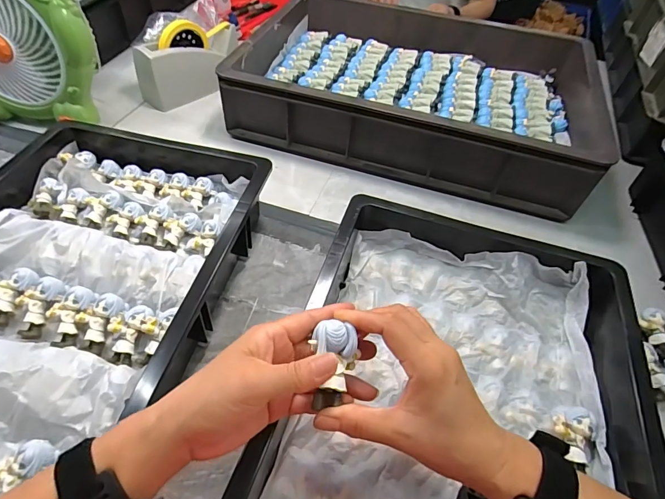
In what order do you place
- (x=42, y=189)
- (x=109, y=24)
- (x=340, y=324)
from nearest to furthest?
(x=340, y=324)
(x=42, y=189)
(x=109, y=24)

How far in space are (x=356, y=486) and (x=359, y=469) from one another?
0.048 feet

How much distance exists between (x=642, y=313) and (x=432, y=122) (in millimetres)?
333

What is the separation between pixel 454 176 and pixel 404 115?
11.5 cm

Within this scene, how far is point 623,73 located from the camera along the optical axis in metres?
0.756

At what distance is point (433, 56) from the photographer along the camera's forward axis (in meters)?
0.748

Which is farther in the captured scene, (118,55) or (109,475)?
(118,55)

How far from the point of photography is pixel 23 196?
0.467 metres

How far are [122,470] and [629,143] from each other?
0.787 metres

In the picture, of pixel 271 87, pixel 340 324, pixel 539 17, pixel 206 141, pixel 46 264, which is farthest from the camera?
pixel 539 17

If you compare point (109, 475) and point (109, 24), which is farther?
point (109, 24)

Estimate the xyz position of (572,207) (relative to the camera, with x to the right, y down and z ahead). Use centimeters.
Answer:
(32.7, -5.7, 55.5)

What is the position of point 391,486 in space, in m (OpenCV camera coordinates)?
(0.048, 0.193, 0.332)

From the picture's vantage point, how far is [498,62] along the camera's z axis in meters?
0.746

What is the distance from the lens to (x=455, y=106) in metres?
0.657

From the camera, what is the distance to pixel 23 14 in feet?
1.659

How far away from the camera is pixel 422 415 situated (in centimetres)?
25.4

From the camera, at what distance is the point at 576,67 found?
2.187ft

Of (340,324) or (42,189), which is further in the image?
(42,189)

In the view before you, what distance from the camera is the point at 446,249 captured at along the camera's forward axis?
0.473 meters

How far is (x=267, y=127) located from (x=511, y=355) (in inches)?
17.85

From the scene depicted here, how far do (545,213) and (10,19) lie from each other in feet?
2.523

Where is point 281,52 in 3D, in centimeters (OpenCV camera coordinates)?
(-9.2, -36.0, 72.1)
